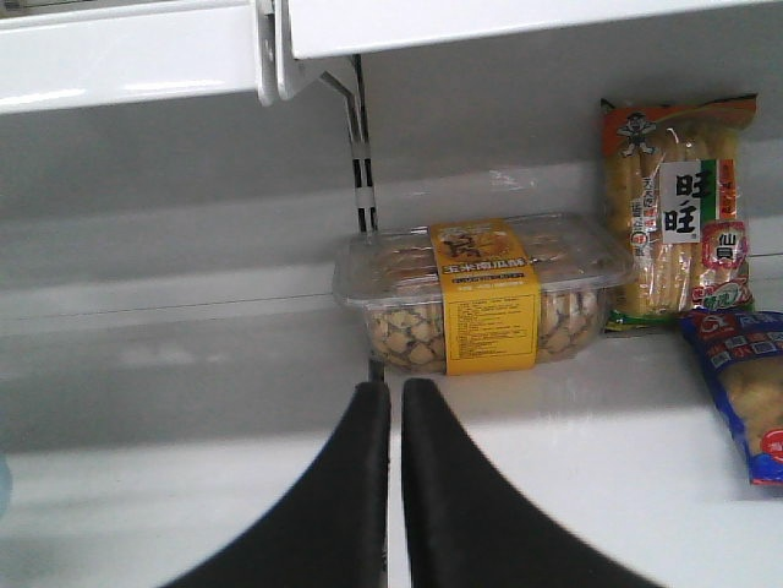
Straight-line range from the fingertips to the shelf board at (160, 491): thirty-six centimetres.
